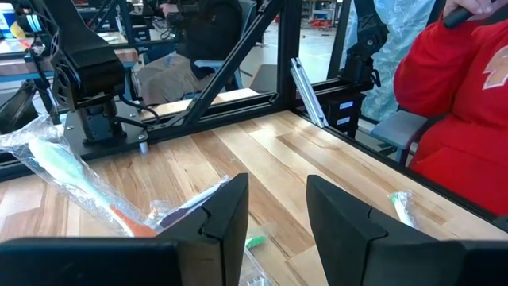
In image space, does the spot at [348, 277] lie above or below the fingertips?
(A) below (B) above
(A)
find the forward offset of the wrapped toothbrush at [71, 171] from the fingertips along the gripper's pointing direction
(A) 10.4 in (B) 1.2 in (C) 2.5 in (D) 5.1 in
(B)
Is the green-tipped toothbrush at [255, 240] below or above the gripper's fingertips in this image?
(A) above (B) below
(B)
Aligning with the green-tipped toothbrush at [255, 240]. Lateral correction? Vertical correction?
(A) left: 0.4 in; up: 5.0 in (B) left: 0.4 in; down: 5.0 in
(B)
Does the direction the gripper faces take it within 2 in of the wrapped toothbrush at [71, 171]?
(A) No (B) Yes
(A)
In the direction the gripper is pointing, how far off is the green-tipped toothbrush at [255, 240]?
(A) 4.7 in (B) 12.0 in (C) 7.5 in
(A)
